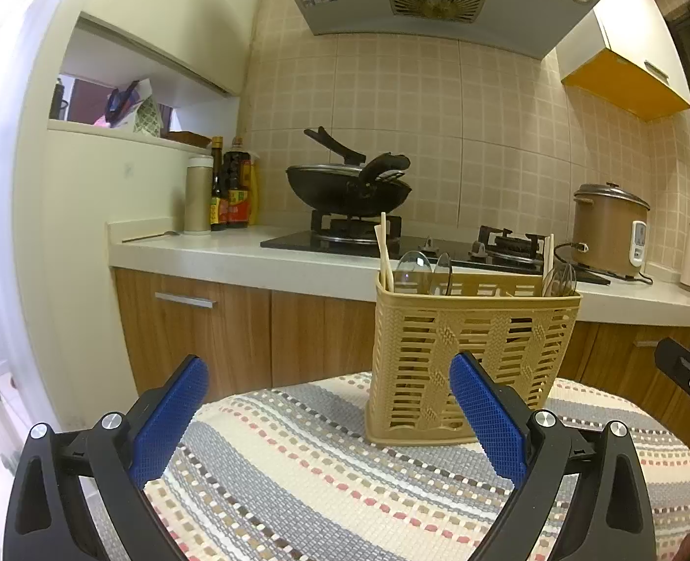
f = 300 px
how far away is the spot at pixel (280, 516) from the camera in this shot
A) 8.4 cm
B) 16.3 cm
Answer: B
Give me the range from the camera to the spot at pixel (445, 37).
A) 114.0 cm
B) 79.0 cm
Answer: B
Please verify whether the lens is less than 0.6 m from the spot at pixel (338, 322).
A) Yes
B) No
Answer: A
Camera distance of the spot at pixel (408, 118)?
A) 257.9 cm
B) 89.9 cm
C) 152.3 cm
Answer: B
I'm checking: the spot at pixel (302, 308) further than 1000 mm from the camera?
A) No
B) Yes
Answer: A
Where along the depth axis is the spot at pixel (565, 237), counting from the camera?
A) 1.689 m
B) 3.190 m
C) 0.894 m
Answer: C
